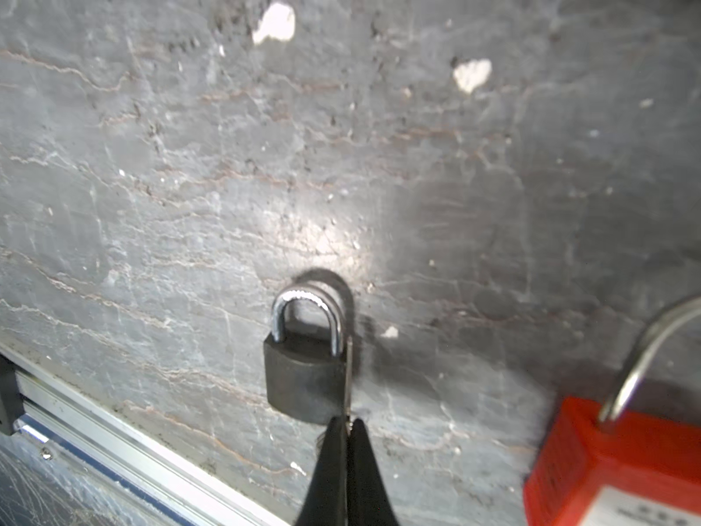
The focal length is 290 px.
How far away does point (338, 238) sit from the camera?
9.4cm

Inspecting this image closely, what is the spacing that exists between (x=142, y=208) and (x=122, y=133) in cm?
2.5

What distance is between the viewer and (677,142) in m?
0.064

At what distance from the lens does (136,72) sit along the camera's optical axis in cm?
9.4

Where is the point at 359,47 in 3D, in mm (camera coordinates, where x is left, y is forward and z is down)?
(-2, 74, -51)

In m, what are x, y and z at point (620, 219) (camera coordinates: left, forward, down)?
(-0.064, 0.071, -0.010)

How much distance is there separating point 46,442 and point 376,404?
0.866 ft

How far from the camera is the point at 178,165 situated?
102mm

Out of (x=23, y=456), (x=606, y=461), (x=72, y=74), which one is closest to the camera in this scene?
(x=606, y=461)

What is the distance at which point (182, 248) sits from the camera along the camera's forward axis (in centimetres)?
11.4

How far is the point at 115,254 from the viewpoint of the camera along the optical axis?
12.7 centimetres

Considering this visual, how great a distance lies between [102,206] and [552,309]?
164 mm

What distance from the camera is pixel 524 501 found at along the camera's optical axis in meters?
0.103

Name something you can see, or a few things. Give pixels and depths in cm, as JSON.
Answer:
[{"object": "thin metal key", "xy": [348, 364], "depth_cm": 10.2}, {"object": "small black padlock", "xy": [304, 378], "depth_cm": 10.1}, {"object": "aluminium rail", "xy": [126, 437], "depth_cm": 18.5}]

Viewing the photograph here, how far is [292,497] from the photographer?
15.2cm

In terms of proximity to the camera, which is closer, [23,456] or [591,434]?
[591,434]

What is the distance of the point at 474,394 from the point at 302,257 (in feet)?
0.237

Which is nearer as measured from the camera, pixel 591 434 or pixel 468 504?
pixel 591 434
